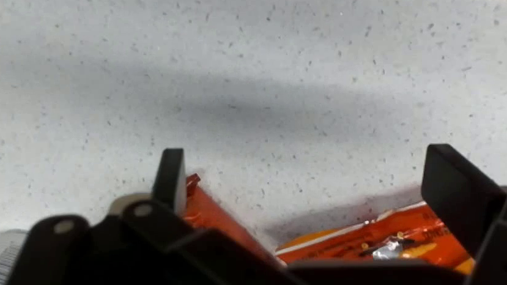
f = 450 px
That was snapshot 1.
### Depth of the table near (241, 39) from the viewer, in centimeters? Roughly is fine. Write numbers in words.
twenty-four centimetres

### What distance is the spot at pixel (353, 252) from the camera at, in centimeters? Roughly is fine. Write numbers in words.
twenty-seven centimetres

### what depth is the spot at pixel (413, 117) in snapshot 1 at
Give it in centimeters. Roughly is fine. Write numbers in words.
twenty-five centimetres

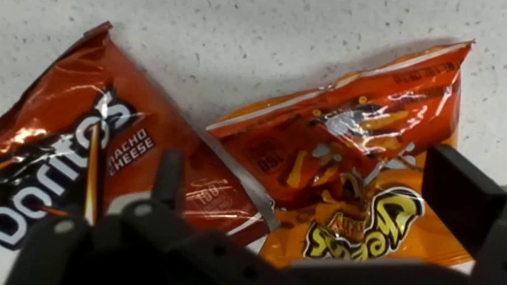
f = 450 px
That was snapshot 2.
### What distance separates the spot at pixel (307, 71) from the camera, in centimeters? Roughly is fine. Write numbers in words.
twenty-two centimetres

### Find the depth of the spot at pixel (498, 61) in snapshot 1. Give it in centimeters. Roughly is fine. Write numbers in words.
twenty-four centimetres

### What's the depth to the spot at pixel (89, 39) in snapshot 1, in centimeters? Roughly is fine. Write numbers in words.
twenty-four centimetres

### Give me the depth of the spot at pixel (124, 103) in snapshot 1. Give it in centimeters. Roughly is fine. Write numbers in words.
twenty-six centimetres

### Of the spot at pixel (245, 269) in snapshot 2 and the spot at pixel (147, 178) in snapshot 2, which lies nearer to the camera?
the spot at pixel (245, 269) in snapshot 2

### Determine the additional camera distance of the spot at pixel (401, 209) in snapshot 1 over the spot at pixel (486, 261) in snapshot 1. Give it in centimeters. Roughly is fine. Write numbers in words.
nineteen centimetres

